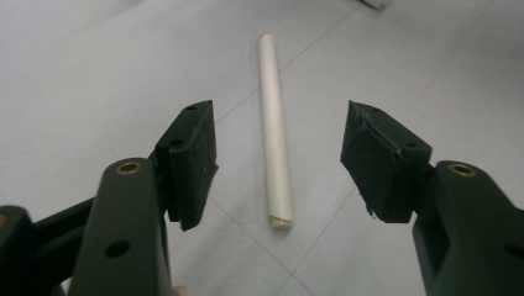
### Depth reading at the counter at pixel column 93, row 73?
About 7.3 inches.

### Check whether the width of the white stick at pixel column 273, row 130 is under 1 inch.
Yes.

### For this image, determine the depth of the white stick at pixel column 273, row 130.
About 6.6 inches.

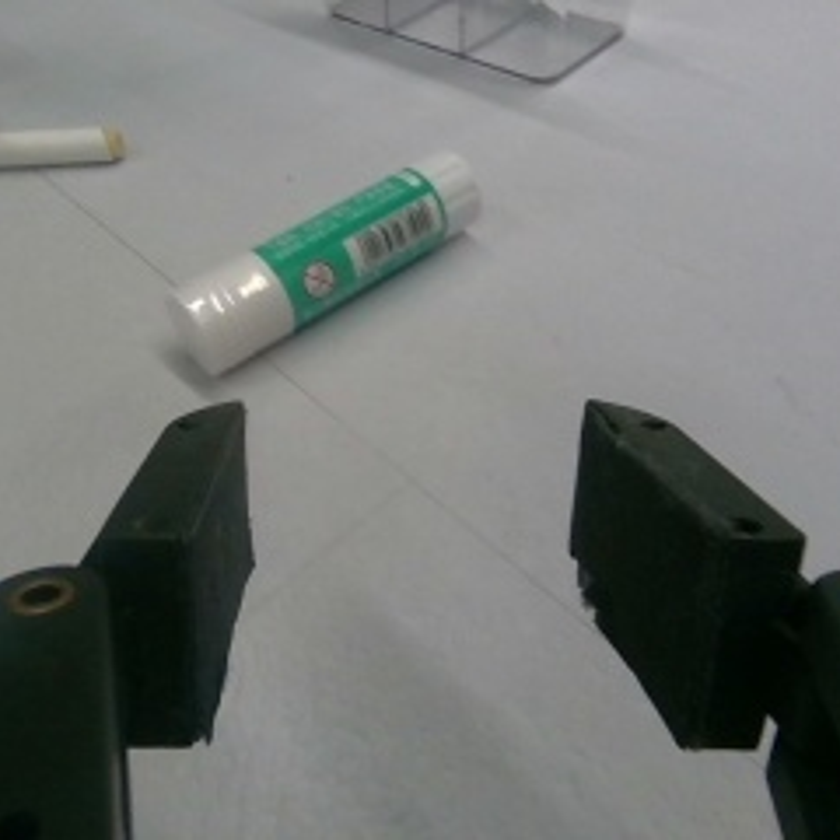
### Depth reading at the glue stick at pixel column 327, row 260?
About 8.1 inches.

